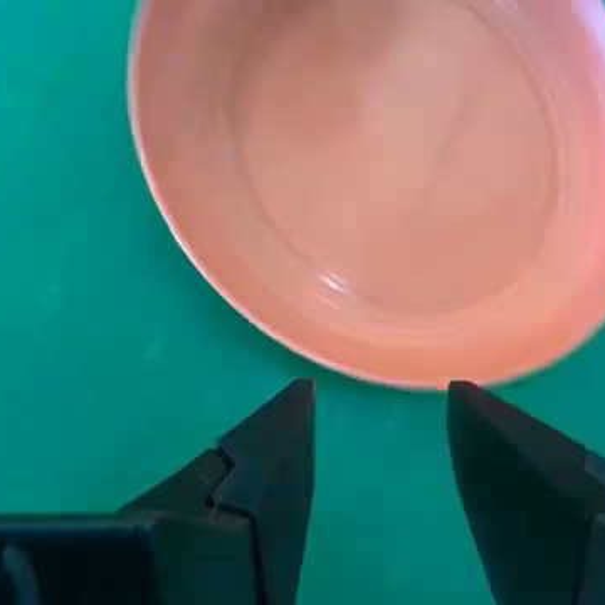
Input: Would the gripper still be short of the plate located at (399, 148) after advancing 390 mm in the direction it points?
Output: No
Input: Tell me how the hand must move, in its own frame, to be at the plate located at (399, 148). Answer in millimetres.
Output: right 23, then up 36, then forward 197
